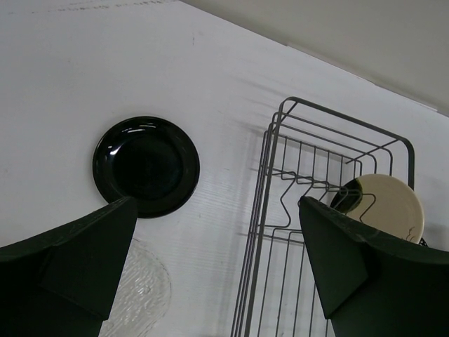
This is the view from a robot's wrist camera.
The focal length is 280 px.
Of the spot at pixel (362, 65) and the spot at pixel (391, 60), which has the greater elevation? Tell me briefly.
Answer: The one that's higher is the spot at pixel (391, 60).
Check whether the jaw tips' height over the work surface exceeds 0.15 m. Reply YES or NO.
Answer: YES
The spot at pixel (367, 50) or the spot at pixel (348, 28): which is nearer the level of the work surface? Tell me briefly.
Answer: The one that's lower is the spot at pixel (367, 50).
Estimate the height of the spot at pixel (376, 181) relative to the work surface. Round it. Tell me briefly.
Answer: The spot at pixel (376, 181) is 0.08 m above the work surface.
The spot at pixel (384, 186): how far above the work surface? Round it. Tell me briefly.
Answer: Measured up from the work surface, the spot at pixel (384, 186) is at 0.10 m.
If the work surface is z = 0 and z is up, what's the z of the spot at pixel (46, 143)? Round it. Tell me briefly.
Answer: The spot at pixel (46, 143) is 0.00 m above the work surface.
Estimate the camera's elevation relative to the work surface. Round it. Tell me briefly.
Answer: The lens's height over the work surface is 0.42 m.
